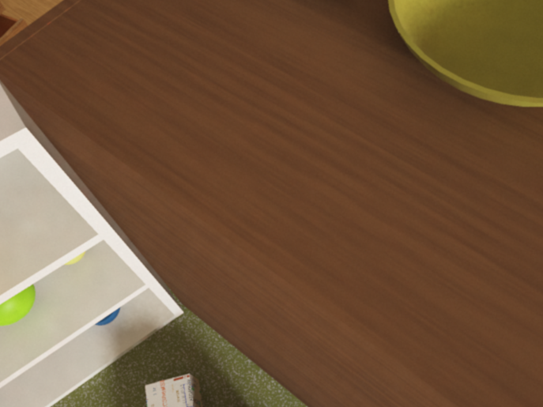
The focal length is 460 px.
How much deeper does the surface at 168,322 sit in the image than the surface at 165,206? [inches] Number only. Answer: 19.0
Can you tell how far the bowl @ 500,24 is from the camera? [inches] Number only. Answer: 10.3
Out of the surface at 502,137 and the surface at 148,310, which is closer in? Answer: surface at 502,137
Depth order question: does the surface at 371,269 come after the surface at 119,311 going away from the camera? (Y/N) Answer: N
